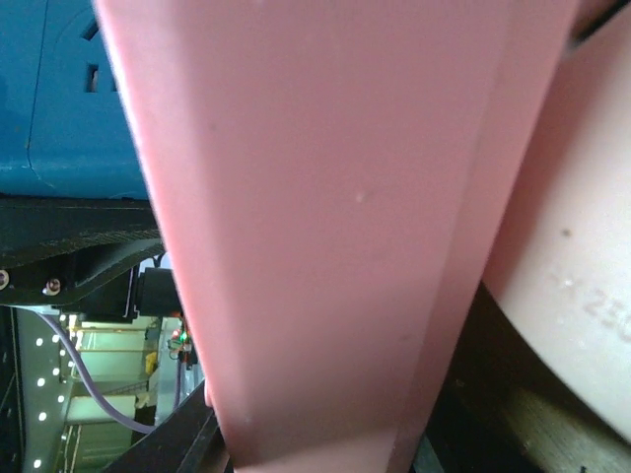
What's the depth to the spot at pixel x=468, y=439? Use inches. Estimated at 2.6 in.
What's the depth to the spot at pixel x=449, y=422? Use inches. Estimated at 2.7 in.
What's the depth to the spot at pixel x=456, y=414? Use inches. Estimated at 2.8 in.
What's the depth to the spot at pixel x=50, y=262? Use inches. Estimated at 5.6 in.
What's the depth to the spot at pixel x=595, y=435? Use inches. Estimated at 2.4 in.
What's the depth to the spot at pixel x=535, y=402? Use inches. Estimated at 2.8 in.
